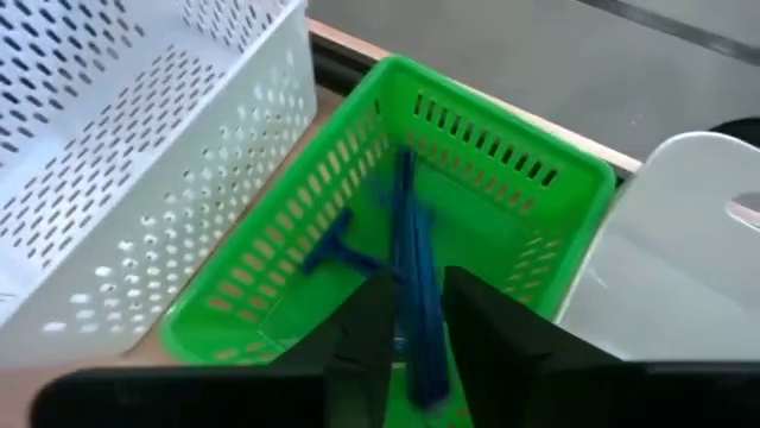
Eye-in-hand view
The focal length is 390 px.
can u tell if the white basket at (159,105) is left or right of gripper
left

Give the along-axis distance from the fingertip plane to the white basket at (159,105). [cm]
14.5

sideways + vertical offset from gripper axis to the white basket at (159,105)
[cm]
14.9 to the left / 3.6 up

